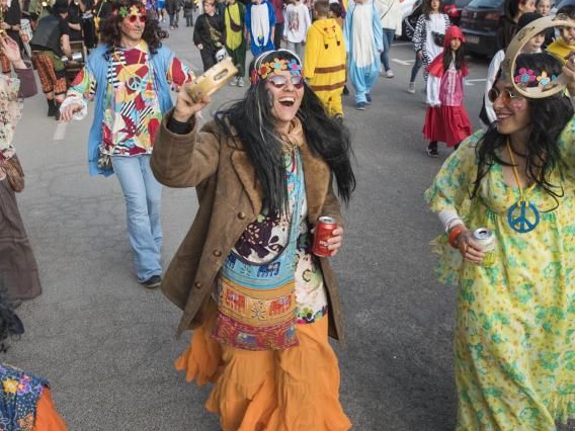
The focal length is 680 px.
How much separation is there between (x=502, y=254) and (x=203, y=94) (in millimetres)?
1338

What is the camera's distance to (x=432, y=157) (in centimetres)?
830

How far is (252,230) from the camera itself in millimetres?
2716

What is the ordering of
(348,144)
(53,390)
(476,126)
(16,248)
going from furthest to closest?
(476,126) > (16,248) > (53,390) > (348,144)

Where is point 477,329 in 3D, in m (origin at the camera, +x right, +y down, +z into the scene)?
(0.74, 0.45, 2.64)

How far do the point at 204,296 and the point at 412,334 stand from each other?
1.89 meters

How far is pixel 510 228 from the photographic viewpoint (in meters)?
2.64

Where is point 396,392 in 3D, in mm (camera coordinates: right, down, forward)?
(598, 971, 3694)

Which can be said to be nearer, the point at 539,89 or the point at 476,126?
the point at 539,89

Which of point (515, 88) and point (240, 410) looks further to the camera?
point (240, 410)

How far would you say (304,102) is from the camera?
112 inches

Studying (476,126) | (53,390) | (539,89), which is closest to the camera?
(539,89)

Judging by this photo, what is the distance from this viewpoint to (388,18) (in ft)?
47.0

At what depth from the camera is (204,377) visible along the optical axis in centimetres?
320

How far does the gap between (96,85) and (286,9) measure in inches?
435

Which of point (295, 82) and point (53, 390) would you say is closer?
point (295, 82)

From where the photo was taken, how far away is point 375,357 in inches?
159

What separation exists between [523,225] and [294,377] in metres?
1.12

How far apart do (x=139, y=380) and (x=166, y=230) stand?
2.52 m

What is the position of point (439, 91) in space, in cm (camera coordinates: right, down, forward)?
(175, -142, 777)

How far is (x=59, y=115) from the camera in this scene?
4.38 meters

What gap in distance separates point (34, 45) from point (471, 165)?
1029cm

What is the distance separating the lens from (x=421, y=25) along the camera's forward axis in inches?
423
